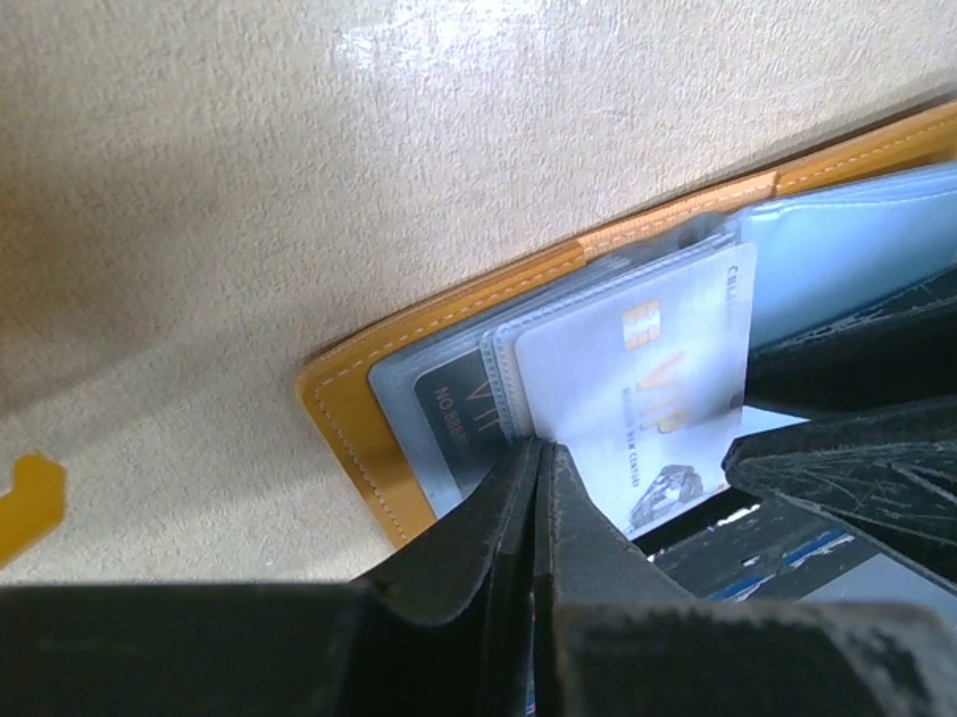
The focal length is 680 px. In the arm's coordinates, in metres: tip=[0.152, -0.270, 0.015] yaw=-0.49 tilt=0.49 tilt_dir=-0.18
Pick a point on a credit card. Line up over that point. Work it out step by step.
Credit card: pixel (632, 360)
Spot straight below the gripper: (517, 419)
Offset right in the picture ≈ 0.022 m
Offset up in the picture ≈ 0.018 m
Picture right, in the arm's axes = (cos(yaw), sin(yaw)) = (cos(-0.49), sin(-0.49)) = (0.882, -0.471)
Picture up, in the arm's axes = (-sin(yaw), cos(yaw)) = (0.471, 0.882)
Move = offset right * picture right + offset up * picture up = 0.022 * (0.882, -0.471) + 0.018 * (0.471, 0.882) = (0.028, 0.006) m
Target = tip + move = (0.152, -0.270) + (0.028, 0.006) = (0.180, -0.264) m
Length of the move = sqrt(0.028^2 + 0.006^2) = 0.029 m
Lined up already (within 0.02 m)? 0.029 >= 0.02, so no
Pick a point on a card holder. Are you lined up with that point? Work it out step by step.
Card holder: pixel (937, 137)
Spot straight below the gripper: (517, 419)
Offset right in the picture ≈ 0.101 m
Offset up in the picture ≈ 0.053 m
Picture right, in the arm's axes = (cos(yaw), sin(yaw)) = (cos(-0.49), sin(-0.49)) = (0.882, -0.471)
Picture up, in the arm's axes = (-sin(yaw), cos(yaw)) = (0.471, 0.882)
Move = offset right * picture right + offset up * picture up = 0.101 * (0.882, -0.471) + 0.053 * (0.471, 0.882) = (0.114, -0.001) m
Target = tip + move = (0.152, -0.270) + (0.114, -0.001) = (0.266, -0.271) m
Length of the move = sqrt(0.114^2 + (-0.001)^2) = 0.114 m
Lined up (within 0.02 m)? 0.114 >= 0.02, so no
